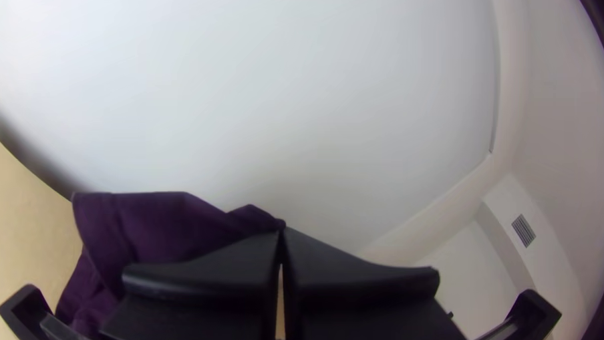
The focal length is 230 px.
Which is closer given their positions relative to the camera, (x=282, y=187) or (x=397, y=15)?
(x=397, y=15)

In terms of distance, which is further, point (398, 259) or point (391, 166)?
point (398, 259)

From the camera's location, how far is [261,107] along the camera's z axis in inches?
17.94

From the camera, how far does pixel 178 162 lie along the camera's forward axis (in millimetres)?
474

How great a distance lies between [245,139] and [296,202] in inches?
10.81

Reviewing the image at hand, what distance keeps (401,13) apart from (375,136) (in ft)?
1.091

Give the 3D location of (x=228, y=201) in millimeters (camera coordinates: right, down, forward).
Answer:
(-197, 86, 599)

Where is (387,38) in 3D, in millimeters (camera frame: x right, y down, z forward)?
(192, -282, 415)

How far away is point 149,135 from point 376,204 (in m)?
0.763

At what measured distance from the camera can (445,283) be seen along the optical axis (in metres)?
1.493

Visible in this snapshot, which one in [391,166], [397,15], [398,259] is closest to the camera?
[397,15]

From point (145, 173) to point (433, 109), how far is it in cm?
80.5

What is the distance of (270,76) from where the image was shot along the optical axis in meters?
0.416

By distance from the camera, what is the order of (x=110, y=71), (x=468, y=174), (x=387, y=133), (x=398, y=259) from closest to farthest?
(x=110, y=71)
(x=387, y=133)
(x=468, y=174)
(x=398, y=259)

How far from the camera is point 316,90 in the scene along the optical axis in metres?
0.464

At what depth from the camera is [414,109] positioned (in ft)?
1.899

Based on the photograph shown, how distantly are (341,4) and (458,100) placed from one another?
51.2 centimetres

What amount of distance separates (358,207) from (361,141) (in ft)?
0.973

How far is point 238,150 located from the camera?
1.660 feet

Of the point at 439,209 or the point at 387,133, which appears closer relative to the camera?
the point at 387,133

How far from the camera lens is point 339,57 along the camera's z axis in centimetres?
42.5

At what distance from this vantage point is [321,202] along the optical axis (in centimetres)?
72.1

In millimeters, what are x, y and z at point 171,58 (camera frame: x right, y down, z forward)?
(-229, -204, 330)
